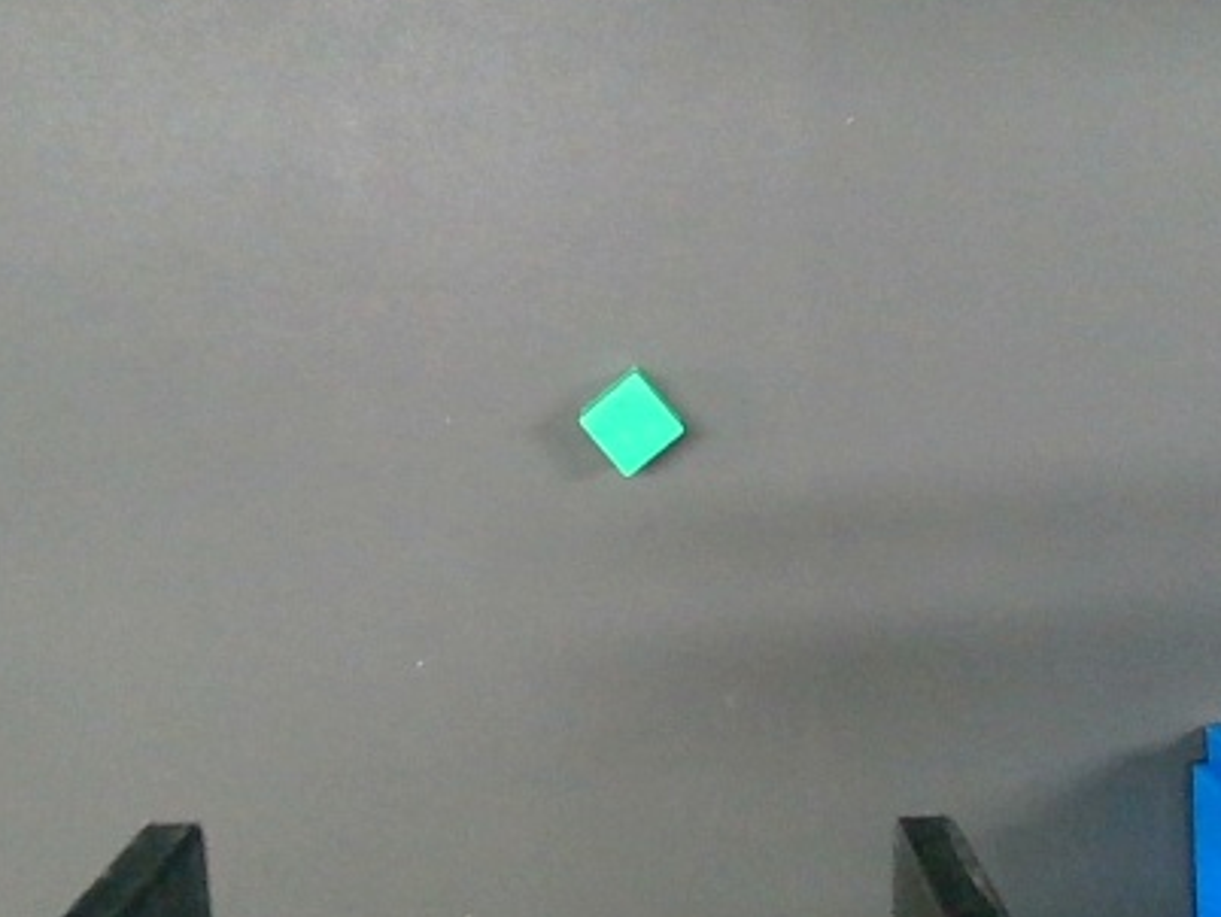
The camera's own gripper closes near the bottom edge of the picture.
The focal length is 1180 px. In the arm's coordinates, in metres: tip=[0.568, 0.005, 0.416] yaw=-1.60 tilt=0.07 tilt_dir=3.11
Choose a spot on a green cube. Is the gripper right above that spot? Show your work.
Green cube: at (630, 423)
Where the gripper would land: (608, 457)
Gap right in the image ≈ 0.011 m
Gap up in the image ≈ 0.016 m
Image right, in the arm's axes = (cos(yaw), sin(yaw)) = (cos(-1.60), sin(-1.60)) = (-0.029, -1.000)
Image up, in the arm's axes = (-sin(yaw), cos(yaw)) = (1.000, -0.029)
Move = gap right * image right + gap up * image up = 0.011 * (-0.029, -1.000) + 0.016 * (1.000, -0.029) = (0.016, -0.011) m
New position = tip + move = (0.568, 0.005) + (0.016, -0.011) = (0.584, -0.006) m
Length of the move = sqrt(0.016^2 + (-0.011)^2) = 0.019 m
Lined up (within 0.02 m)? 0.019 < 0.02, so yes
